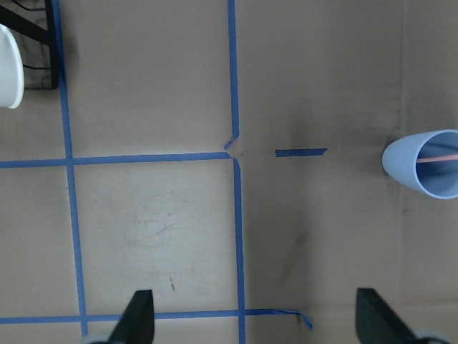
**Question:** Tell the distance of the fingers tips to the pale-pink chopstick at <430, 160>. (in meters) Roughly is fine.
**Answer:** 0.39

